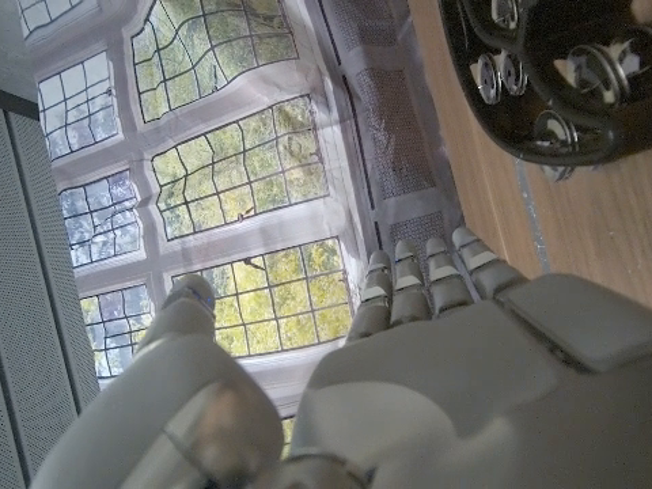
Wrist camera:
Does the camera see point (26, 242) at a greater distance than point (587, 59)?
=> Yes
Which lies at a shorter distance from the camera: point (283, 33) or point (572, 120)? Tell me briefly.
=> Point (572, 120) is in front.
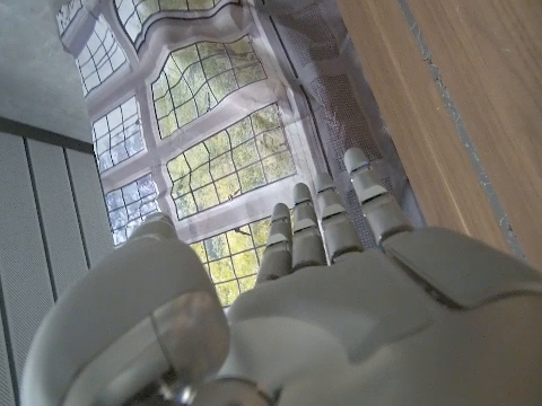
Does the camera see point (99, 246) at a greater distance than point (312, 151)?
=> Yes
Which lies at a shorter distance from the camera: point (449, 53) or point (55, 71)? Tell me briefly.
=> Point (449, 53) is in front.
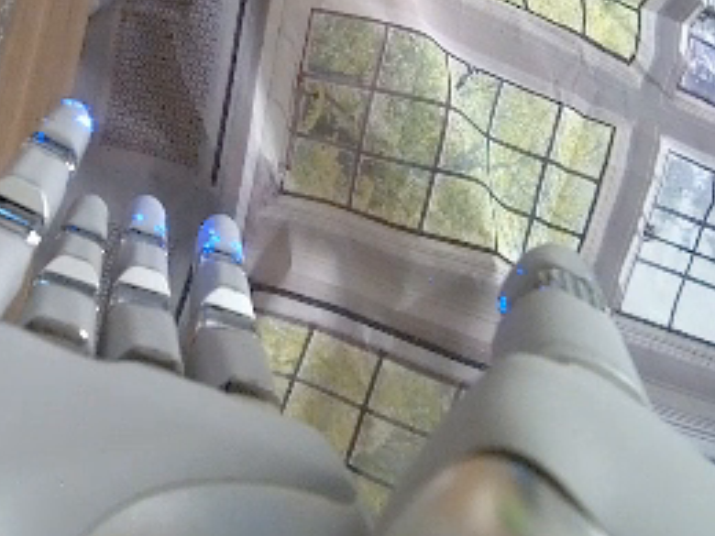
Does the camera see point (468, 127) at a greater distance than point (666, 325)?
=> No
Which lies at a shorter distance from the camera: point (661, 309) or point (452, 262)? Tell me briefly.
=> Point (452, 262) is in front.
